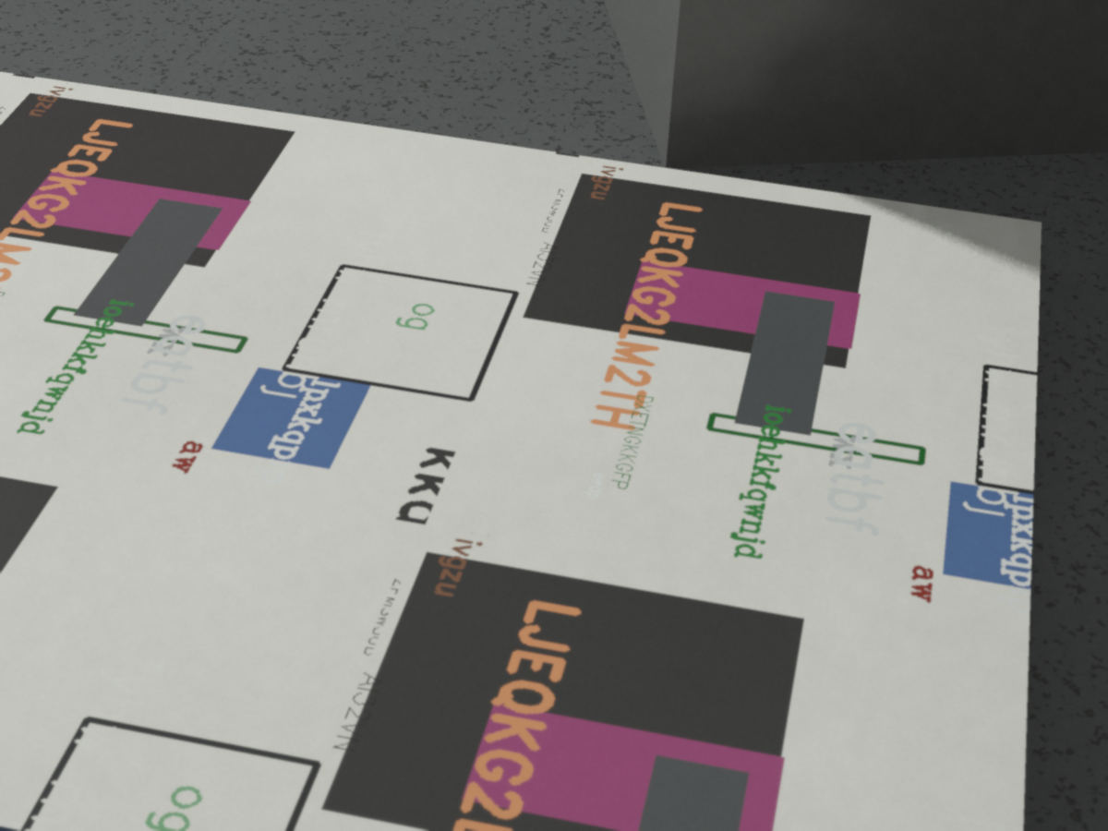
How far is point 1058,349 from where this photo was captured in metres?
0.33

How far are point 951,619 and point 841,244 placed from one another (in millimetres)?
92

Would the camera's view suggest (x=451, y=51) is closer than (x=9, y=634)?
No

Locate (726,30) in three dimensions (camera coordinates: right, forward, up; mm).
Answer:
(31, 352, 70)

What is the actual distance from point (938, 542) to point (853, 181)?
11.6cm

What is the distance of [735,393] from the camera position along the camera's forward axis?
295 millimetres

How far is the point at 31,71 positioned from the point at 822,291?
17.2cm

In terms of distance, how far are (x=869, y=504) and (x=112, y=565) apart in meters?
0.10

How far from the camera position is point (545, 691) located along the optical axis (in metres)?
0.24

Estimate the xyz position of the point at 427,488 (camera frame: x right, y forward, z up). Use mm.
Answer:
(-18, 274, -10)

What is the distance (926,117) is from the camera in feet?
1.21

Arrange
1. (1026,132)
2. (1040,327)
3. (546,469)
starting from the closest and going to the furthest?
(546,469) < (1040,327) < (1026,132)

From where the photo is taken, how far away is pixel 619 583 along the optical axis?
260mm

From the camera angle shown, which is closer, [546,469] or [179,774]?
[179,774]

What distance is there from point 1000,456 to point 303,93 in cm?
16.9

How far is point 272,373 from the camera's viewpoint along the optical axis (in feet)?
0.96

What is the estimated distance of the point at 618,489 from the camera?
27.6 centimetres

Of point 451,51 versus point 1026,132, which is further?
point 451,51

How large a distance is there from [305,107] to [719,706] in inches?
7.21

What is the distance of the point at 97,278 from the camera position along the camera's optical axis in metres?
0.31

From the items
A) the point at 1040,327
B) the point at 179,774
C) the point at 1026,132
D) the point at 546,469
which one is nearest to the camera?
the point at 179,774

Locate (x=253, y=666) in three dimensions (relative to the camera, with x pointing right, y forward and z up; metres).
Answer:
(-0.038, 0.245, -0.032)

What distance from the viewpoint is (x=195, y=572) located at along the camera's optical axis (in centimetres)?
25.8
